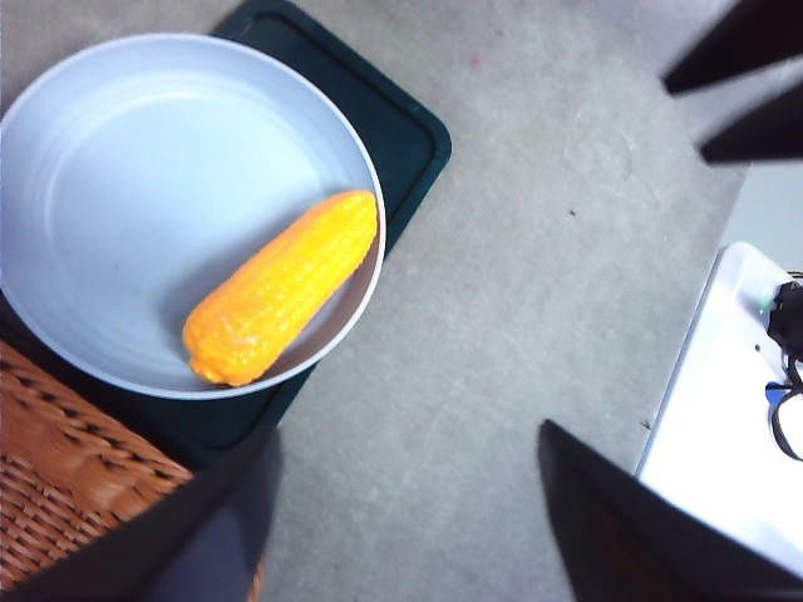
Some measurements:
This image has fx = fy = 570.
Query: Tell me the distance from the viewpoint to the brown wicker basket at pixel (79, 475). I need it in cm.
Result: 25.7 centimeters.
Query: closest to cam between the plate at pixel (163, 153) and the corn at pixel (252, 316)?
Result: The corn.
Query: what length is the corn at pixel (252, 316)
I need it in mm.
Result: 137 millimeters.
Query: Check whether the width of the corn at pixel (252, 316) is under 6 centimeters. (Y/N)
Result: Y.
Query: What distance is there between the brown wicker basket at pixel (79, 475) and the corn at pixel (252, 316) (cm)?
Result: 10.3 centimeters.
